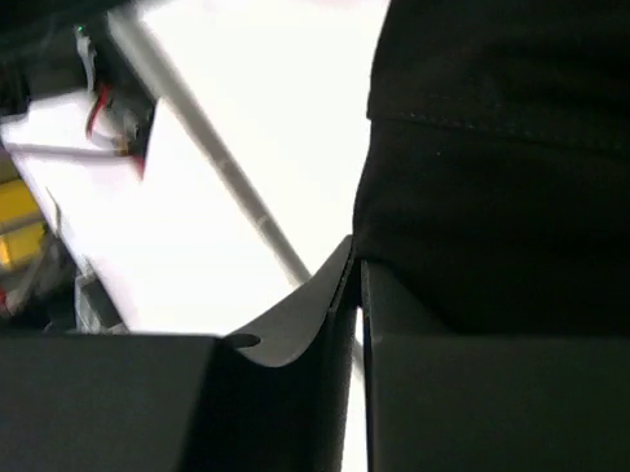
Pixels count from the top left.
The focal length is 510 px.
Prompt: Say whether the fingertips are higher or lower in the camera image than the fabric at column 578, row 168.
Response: lower

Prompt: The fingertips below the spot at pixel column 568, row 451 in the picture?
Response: no

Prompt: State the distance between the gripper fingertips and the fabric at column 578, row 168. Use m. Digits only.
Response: 0.064

